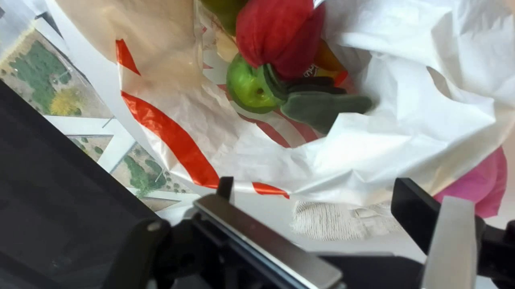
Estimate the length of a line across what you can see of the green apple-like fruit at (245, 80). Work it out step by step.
Physical size ≈ 7.1 cm
Opposite edges: (235, 56), (259, 113)
Size in the image = √((259 − 235)² + (113 − 56)²) = 62 px
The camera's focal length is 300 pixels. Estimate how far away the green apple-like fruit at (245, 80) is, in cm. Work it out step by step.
Depth = focal length × physical size / size in the image = 300 × 7.1 / 62 = 34.4 cm
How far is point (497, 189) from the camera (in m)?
0.344
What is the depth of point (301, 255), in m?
0.083
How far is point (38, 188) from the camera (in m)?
0.901
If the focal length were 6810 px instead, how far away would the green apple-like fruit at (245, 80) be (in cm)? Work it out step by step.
Depth = focal length × physical size / size in the image = 6810 × 7.1 / 62 = 779.9 cm
